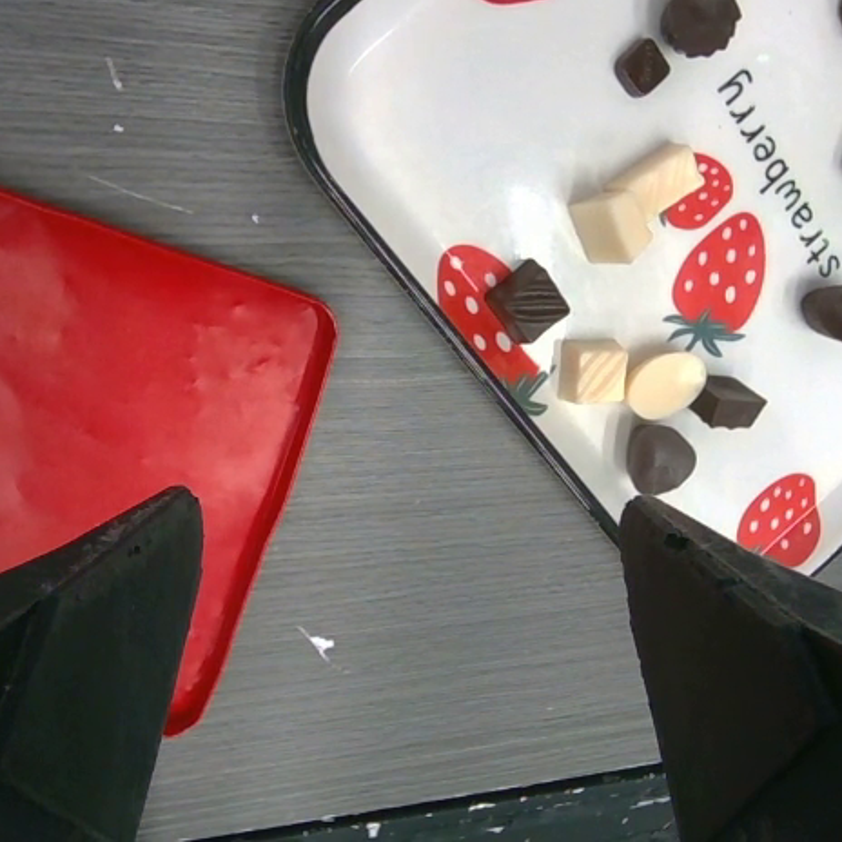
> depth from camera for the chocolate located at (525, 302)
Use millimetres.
Roughly 318 millimetres.
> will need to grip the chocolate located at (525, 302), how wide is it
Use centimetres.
Roughly 2.7 centimetres.
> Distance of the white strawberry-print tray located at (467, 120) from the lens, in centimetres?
Roughly 30.3 centimetres.
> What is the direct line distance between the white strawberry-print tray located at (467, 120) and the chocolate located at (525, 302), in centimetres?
Roughly 7.4 centimetres.
